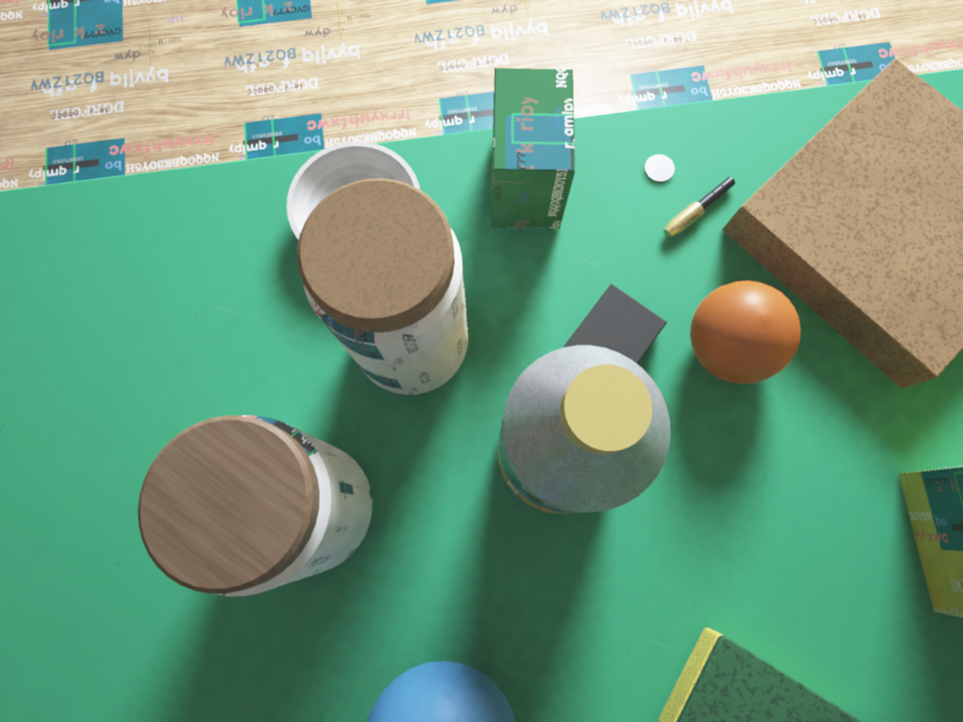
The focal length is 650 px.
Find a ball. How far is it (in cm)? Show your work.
Location: (745, 332)
Edges: (745, 281), (745, 383)
Apparent size = 383 - 281 = 102 px
Physical size ~ 5.4 cm
Distance from the camera = focal length * physical size / apparent size = 650 * 5.4 / 102 = 34.4 cm
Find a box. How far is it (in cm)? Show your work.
Location: (532, 147)
Edges: (532, 228), (535, 68)
Apparent size = sqrt((535 - 532)**2 + (228 - 68)**2) = 160 px
Physical size ~ 8.9 cm
Distance from the camera = focal length * physical size / apparent size = 650 * 8.9 / 160 = 36.2 cm
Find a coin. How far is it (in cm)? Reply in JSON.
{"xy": [659, 168], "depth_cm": 41.5}
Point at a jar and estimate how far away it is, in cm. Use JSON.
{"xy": [388, 282], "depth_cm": 25.2}
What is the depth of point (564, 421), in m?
0.227
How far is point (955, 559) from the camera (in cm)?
33.3
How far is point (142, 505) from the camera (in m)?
0.244
